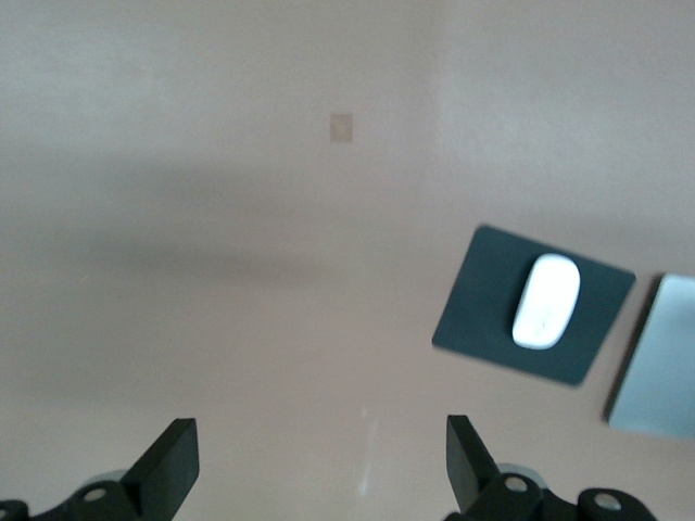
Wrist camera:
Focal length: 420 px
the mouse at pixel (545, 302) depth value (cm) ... 48.1
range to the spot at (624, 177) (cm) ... 46.6
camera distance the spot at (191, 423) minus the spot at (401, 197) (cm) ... -31.8
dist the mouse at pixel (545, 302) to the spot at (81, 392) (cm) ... 58.3
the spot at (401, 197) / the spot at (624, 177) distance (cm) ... 25.1
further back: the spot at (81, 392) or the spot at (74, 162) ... spot at (81, 392)
